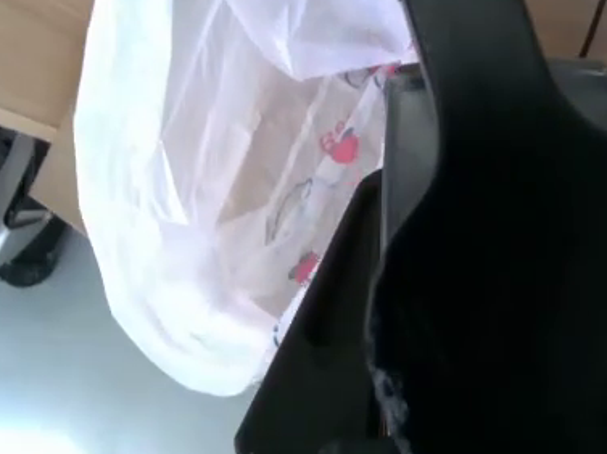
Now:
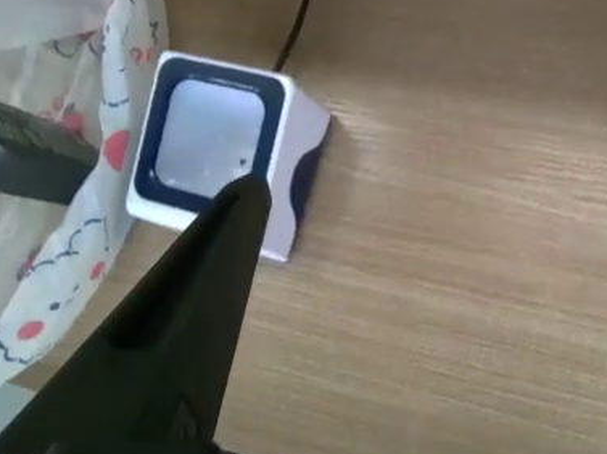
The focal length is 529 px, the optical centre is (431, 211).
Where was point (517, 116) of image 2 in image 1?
out of view
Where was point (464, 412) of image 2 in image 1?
out of view
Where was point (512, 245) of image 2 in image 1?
out of view
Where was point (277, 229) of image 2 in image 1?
hidden
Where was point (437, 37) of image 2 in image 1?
out of view
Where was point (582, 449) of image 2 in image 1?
out of view
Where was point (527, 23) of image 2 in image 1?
out of view
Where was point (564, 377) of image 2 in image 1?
out of view
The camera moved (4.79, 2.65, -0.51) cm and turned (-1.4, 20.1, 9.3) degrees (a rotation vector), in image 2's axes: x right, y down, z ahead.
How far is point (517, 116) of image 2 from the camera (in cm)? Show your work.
Same point in image 1: out of view, so can't triangulate
Depth ≈ 35.9 cm
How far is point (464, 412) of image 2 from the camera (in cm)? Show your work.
Same point in image 1: out of view, so can't triangulate
Depth ≈ 32.6 cm
